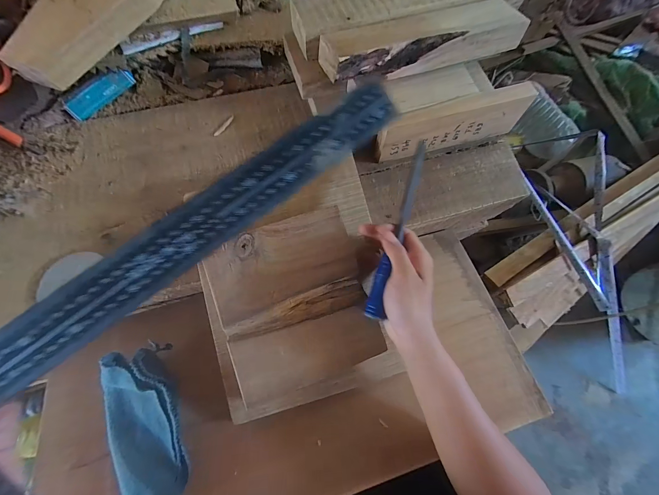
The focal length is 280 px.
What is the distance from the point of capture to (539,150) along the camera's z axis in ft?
4.010

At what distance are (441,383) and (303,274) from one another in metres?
0.187

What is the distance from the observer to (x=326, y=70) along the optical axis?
1.316 ft

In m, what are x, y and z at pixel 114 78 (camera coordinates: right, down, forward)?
(-0.342, -0.269, 0.449)

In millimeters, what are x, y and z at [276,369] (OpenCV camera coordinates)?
(-60, 139, 320)

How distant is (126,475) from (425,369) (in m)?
0.346

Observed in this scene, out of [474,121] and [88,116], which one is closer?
[474,121]

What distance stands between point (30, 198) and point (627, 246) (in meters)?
1.348

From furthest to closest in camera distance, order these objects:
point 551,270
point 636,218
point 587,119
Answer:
point 587,119
point 636,218
point 551,270

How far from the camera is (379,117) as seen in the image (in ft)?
0.834

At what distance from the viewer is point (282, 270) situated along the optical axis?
33.6cm

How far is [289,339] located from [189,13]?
0.509 metres

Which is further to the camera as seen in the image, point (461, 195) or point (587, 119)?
point (587, 119)

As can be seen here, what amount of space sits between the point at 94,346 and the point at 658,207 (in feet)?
4.616

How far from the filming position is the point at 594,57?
46.75 inches

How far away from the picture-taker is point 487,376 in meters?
0.400

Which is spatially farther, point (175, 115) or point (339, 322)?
point (175, 115)

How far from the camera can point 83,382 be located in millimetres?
377

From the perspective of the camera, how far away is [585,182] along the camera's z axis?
915mm

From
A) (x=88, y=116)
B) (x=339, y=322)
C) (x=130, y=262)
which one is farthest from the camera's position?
(x=88, y=116)

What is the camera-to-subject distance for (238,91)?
0.495 metres

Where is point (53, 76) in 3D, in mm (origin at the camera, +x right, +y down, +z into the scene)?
(-355, -219, 362)
